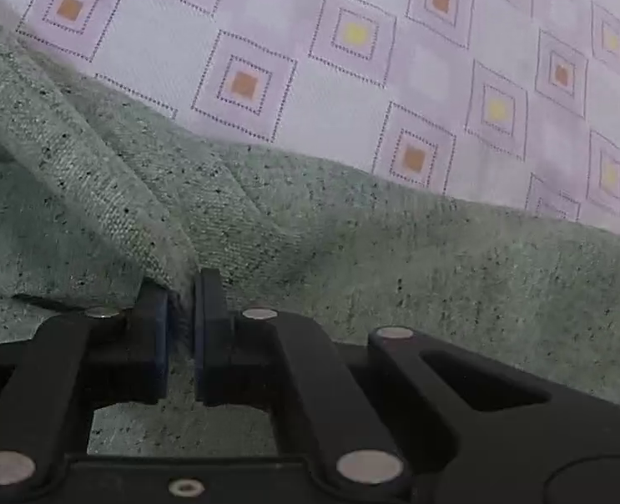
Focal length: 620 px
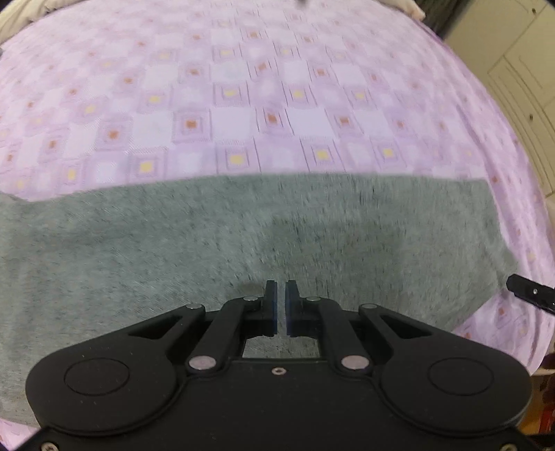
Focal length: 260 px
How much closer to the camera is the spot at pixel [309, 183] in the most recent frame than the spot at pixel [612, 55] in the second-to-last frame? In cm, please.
9.3 cm
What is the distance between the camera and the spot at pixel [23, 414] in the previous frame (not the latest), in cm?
7.1 cm
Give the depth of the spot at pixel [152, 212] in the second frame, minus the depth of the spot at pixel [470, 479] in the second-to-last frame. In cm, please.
10.5 cm
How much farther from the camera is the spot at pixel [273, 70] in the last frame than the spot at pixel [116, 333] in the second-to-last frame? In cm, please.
13.6 cm
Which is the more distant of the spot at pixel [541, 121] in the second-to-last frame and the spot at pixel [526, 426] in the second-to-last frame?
the spot at pixel [541, 121] in the second-to-last frame
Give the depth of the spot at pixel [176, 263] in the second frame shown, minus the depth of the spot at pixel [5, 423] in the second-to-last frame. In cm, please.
9.8 cm
